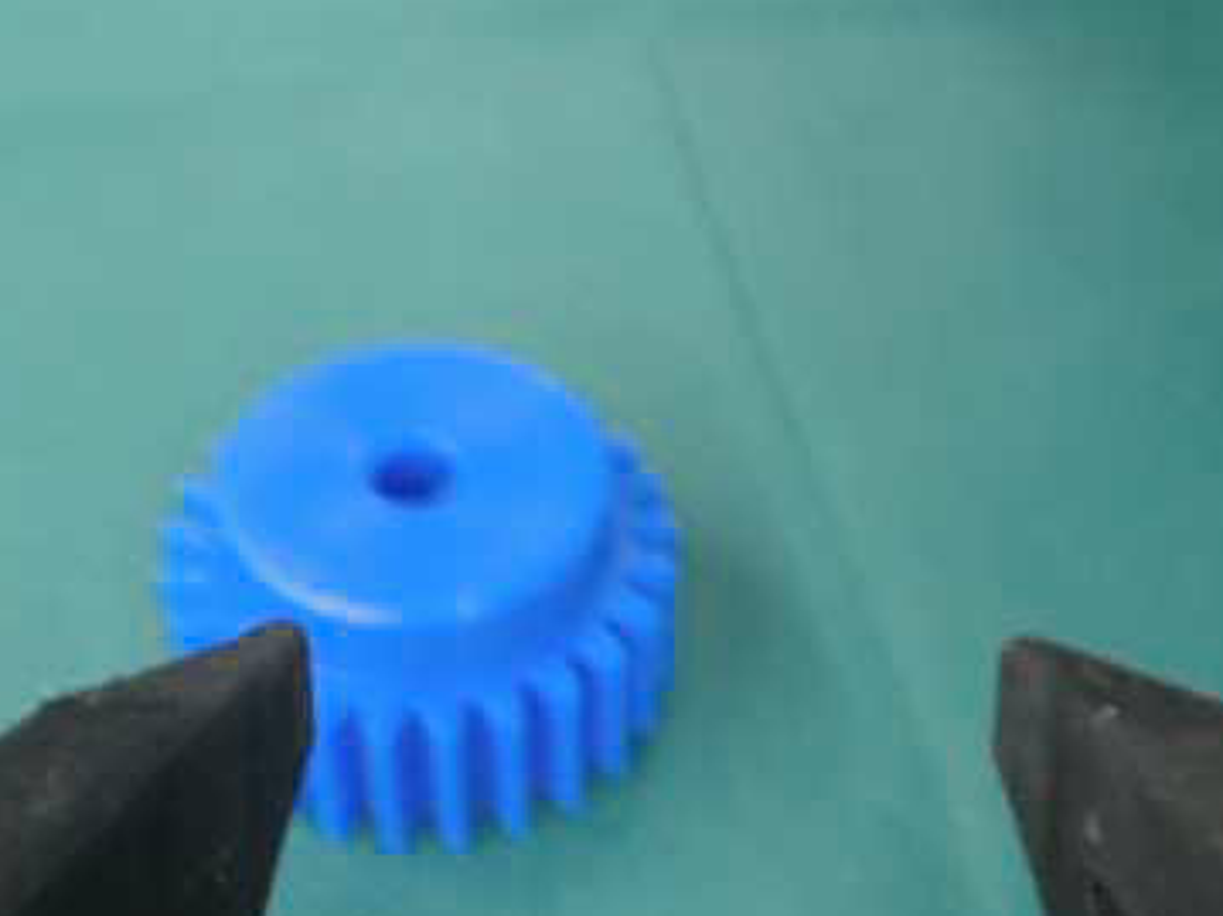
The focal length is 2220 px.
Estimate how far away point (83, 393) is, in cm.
40.7
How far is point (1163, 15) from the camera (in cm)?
49.7
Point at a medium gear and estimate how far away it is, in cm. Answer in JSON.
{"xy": [420, 505], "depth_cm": 34.3}
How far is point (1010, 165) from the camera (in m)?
0.459
